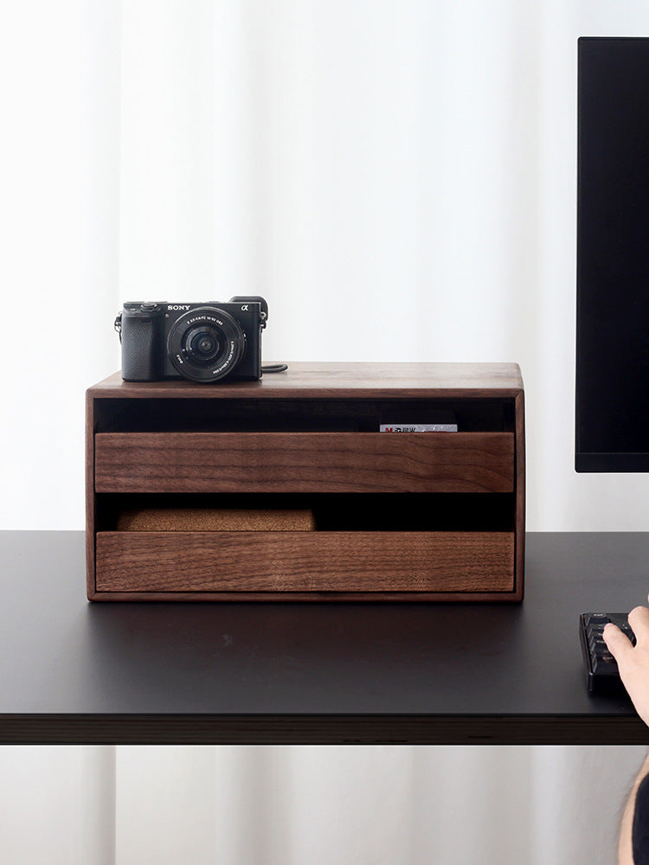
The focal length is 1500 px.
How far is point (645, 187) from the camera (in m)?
1.222
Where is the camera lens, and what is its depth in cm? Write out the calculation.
Pixel: (205, 343)
Endpoints: (170, 360), (240, 328)
Size in the image = √((240 - 170)² + (360 - 328)²) = 77 px
Real size ≈ 6.4 cm
Distance from the camera = focal length · real size / size in the image = 1500 · 6.4 / 77 = 124.7 cm
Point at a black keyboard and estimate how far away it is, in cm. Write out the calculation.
Pixel: (600, 651)
Endpoints: (600, 612), (603, 692)
Size in the image = √((603 - 600)² + (692 - 612)²) = 80 px
Real size ≈ 5.8 cm
Distance from the camera = focal length · real size / size in the image = 1500 · 5.8 / 80 = 108.8 cm
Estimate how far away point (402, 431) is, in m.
1.251
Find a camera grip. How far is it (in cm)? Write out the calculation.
Pixel: (141, 348)
Endpoints: (140, 316), (142, 381)
Size in the image = √((142 - 140)² + (381 - 316)²) = 65 px
Real size ≈ 5.5 cm
Distance from the camera = focal length · real size / size in the image = 1500 · 5.5 / 65 = 126.9 cm
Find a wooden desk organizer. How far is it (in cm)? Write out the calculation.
Pixel: (314, 470)
Endpoints: (89, 491), (522, 477)
Size in the image = √((522 - 89)² + (491 - 477)²) = 433 px
Real size ≈ 36.2 cm
Distance from the camera = focal length · real size / size in the image = 1500 · 36.2 / 433 = 125.4 cm
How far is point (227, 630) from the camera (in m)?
1.195
